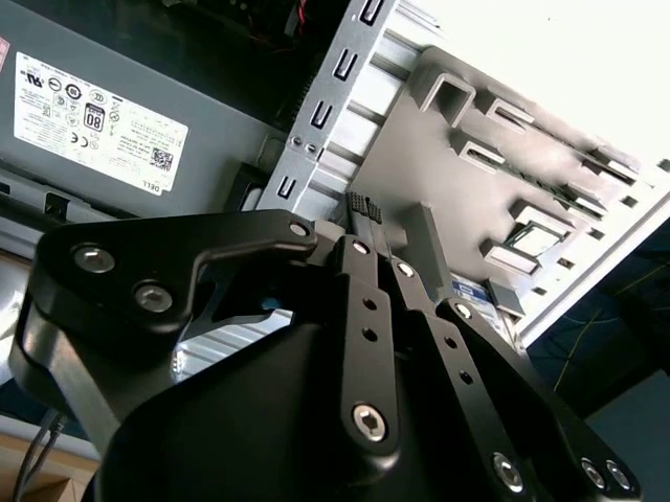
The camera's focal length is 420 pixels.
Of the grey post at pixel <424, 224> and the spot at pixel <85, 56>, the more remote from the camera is the grey post at pixel <424, 224>.
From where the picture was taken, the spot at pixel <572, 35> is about 0.303 meters away.
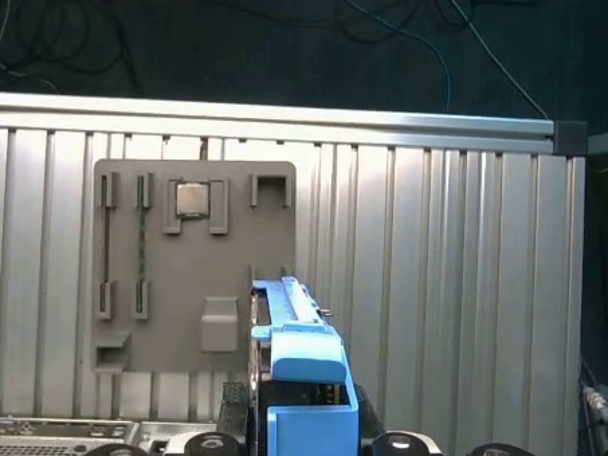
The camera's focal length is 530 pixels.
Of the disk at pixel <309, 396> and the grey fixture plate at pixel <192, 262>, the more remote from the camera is the grey fixture plate.
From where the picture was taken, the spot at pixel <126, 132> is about 0.538 meters away.
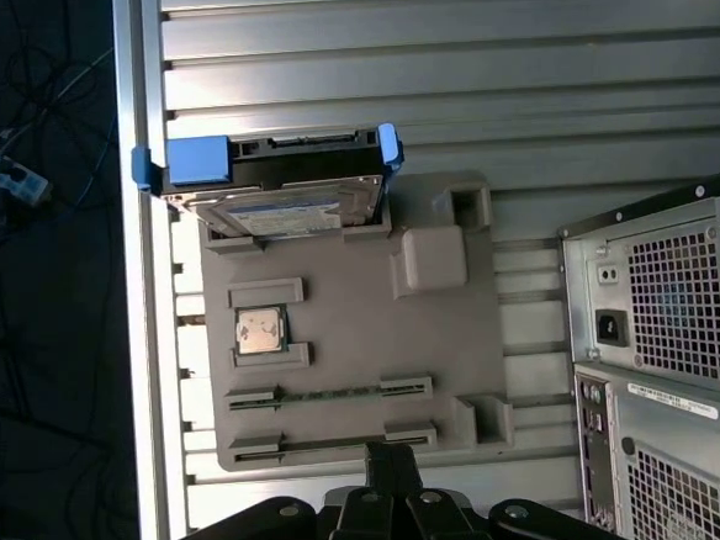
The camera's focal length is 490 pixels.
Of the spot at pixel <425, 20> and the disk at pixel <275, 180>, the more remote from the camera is the spot at pixel <425, 20>.
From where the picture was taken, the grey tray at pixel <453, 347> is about 0.363 meters away.
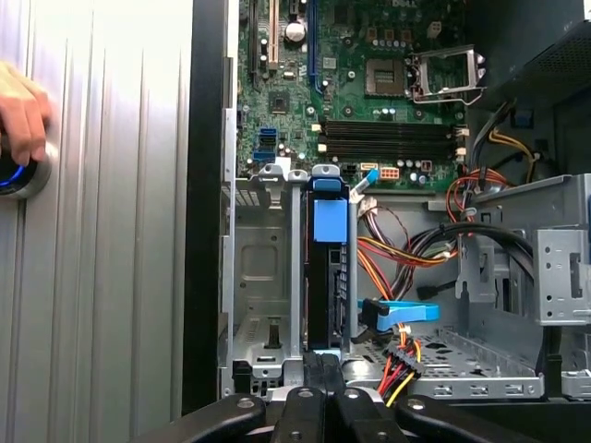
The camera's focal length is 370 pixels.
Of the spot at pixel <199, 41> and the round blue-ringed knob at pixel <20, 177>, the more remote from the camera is the round blue-ringed knob at pixel <20, 177>.
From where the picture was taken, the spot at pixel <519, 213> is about 0.296 meters away.
